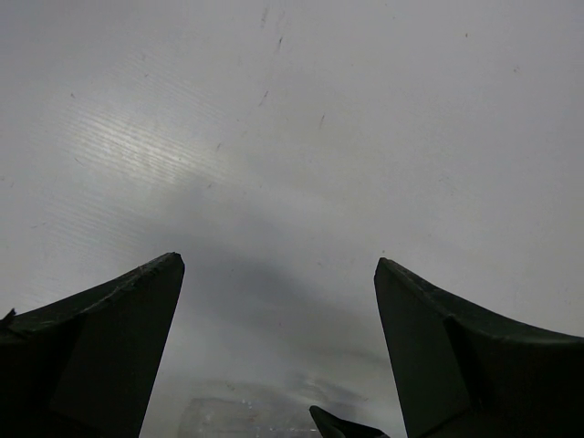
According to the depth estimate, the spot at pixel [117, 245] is 32.9 cm from the camera.
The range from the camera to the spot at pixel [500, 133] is 43.4 cm.
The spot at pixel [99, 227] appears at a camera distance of 32.3 cm.
